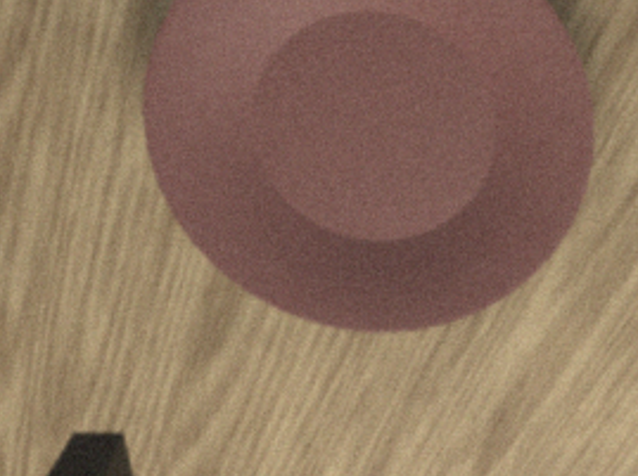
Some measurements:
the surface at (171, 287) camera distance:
407mm.
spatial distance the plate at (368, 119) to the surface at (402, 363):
124mm.
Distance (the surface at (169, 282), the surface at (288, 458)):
115mm.
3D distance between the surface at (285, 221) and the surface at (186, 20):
90mm.
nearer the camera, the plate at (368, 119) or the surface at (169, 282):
The plate at (368, 119).
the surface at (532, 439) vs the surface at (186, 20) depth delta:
96mm.
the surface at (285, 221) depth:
373mm.
